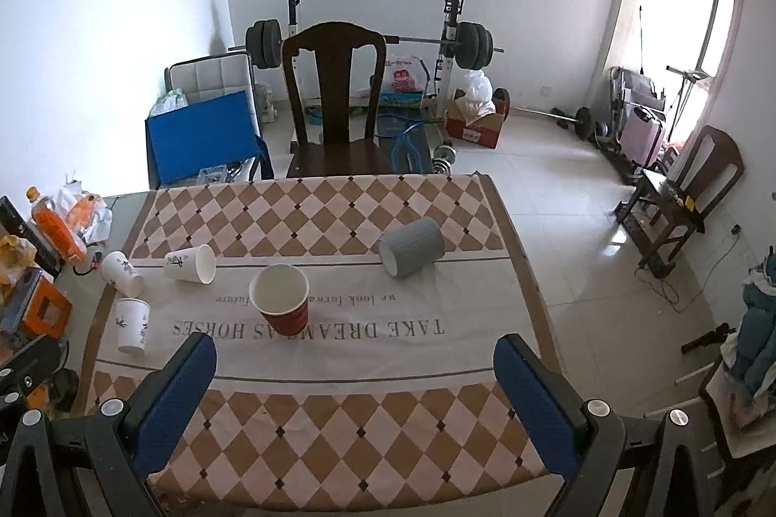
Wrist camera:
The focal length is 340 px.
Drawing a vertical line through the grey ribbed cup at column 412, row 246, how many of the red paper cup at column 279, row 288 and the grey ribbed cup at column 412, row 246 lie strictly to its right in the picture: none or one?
None.
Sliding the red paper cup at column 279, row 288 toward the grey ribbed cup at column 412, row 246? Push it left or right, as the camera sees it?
Right.
